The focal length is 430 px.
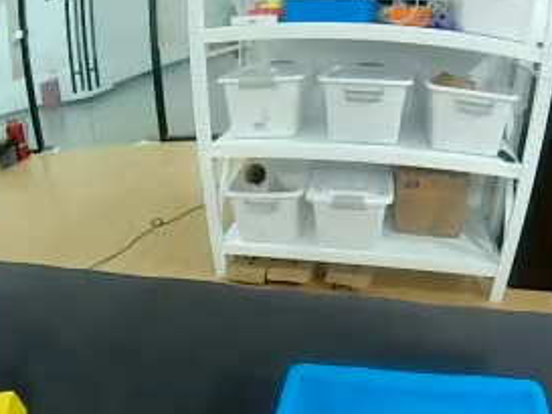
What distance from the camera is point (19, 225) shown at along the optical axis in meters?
2.48

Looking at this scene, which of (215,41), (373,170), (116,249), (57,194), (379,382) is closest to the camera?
(379,382)

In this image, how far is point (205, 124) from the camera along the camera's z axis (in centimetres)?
149.9

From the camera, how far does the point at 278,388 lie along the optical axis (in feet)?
1.10

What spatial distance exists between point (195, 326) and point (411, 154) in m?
1.11

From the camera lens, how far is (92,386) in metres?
0.35

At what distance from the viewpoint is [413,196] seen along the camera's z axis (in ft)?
5.11

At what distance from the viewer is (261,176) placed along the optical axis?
1.51m

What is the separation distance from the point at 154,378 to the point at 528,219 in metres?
1.49

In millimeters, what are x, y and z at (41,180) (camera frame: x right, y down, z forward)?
(-1934, -316, 3143)

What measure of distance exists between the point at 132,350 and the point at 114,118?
361.1 centimetres

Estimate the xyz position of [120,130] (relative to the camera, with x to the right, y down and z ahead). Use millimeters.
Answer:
(-1407, -733, 3641)

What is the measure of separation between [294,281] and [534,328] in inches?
52.01

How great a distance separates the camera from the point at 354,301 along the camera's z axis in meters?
0.43

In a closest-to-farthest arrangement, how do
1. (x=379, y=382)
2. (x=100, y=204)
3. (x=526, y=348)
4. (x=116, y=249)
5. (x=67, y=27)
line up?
1. (x=379, y=382)
2. (x=526, y=348)
3. (x=116, y=249)
4. (x=100, y=204)
5. (x=67, y=27)

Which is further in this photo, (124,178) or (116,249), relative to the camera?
(124,178)

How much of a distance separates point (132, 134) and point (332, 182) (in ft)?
8.51

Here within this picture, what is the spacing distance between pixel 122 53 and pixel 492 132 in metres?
3.08

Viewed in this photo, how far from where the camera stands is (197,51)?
4.562 feet

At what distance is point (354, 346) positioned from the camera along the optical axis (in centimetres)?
37.1

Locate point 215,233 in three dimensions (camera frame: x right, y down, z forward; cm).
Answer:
(-24.1, 9.8, 169.5)

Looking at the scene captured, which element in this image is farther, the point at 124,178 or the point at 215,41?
the point at 124,178

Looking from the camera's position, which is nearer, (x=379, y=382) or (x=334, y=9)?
(x=379, y=382)
